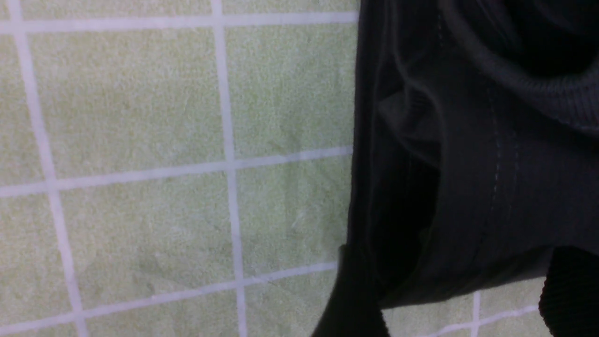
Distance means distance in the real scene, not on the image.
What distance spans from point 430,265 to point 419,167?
37mm

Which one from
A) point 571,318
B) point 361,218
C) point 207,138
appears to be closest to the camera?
point 571,318

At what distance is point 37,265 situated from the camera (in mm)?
117

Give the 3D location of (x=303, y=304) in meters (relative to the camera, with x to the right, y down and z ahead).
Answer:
(0.001, 0.045, 0.148)

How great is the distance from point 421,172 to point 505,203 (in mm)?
32

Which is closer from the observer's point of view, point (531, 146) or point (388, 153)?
point (531, 146)

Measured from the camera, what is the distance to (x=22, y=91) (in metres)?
0.105

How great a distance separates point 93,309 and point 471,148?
115mm

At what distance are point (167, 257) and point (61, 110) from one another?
0.051 meters

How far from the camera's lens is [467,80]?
0.356 feet

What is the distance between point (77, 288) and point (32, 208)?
2.6 centimetres

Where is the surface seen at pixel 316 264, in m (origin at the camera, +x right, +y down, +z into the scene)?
(0.005, 0.031, 0.145)

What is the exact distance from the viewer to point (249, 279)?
0.138 metres

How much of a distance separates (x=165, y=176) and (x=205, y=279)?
36 mm

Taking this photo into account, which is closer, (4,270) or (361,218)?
(4,270)

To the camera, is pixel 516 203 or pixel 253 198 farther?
pixel 253 198

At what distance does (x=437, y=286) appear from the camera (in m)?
0.118

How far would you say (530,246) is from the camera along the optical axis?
0.119 m

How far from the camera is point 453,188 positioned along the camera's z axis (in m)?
0.103

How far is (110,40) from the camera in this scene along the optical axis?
0.353 feet

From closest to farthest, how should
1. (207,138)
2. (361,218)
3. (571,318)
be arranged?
(571,318)
(207,138)
(361,218)

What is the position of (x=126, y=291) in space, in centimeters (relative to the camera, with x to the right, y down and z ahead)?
(-5.2, 3.5, 12.7)

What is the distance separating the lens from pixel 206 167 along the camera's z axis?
4.88 inches
